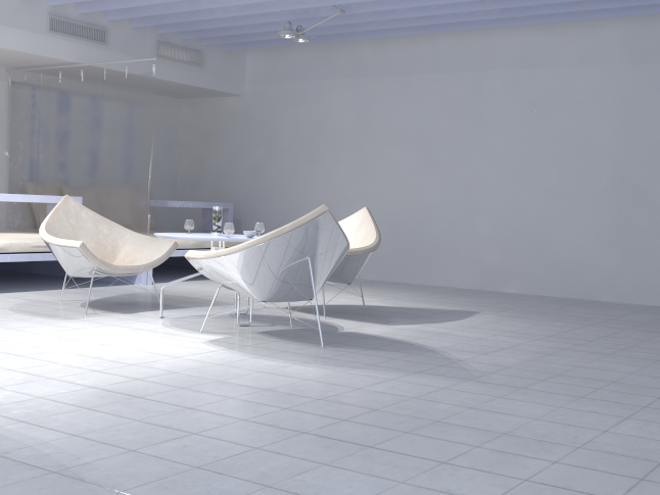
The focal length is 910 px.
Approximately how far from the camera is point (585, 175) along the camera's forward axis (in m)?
8.37

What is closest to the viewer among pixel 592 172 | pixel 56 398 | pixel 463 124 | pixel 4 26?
pixel 56 398

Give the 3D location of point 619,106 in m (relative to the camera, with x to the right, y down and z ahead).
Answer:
(2.58, -1.26, 8.20)

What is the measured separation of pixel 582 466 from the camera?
274 cm

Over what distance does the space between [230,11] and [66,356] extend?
487cm

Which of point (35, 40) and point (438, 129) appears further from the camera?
point (438, 129)

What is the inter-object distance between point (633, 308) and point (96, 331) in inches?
185

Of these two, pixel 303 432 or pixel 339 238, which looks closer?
pixel 303 432

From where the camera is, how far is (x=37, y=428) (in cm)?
286

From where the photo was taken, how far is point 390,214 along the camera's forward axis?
946 cm

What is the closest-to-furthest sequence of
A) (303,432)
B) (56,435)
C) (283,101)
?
(56,435) < (303,432) < (283,101)

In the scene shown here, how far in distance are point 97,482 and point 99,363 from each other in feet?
5.69

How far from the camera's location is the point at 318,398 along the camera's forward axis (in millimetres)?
3513

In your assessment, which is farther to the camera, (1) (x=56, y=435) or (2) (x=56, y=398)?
(2) (x=56, y=398)

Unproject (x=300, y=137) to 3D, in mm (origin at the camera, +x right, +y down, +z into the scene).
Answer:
(-326, -1227, 10061)

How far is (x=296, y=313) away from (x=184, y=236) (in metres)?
1.18

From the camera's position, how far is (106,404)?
10.6 feet

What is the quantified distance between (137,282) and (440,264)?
122 inches

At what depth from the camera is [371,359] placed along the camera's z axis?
4.48 meters

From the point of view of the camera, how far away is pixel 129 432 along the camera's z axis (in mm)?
2863

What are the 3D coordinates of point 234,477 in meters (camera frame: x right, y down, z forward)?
(-0.26, 0.62, 2.45)

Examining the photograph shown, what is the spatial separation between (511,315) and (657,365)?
6.73 ft

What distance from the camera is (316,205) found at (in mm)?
9965
